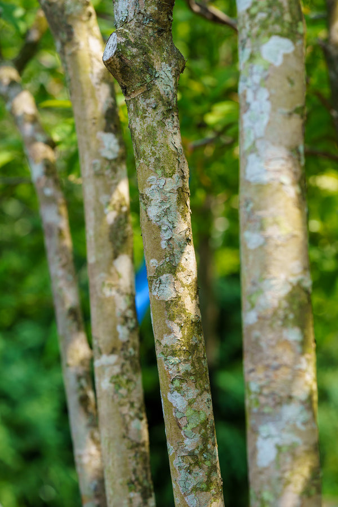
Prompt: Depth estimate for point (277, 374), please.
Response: 86.6 centimeters

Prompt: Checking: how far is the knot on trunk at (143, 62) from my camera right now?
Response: 70.9 centimeters

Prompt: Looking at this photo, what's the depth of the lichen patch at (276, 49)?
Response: 89.5 centimeters

